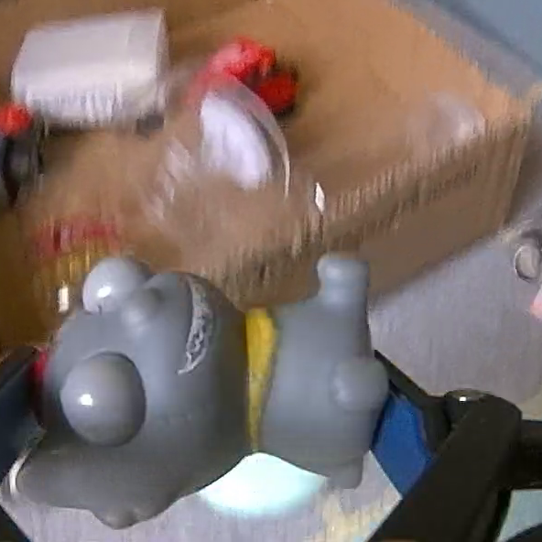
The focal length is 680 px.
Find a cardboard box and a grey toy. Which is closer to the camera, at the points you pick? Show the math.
Cardboard box: pixel (403, 201), depth ≈ 25.2 cm
Grey toy: pixel (164, 384), depth ≈ 11.4 cm
Comparison: 11.4 < 25.2
Answer: grey toy
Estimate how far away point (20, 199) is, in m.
0.349
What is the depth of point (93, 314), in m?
0.125
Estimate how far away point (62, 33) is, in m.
0.380
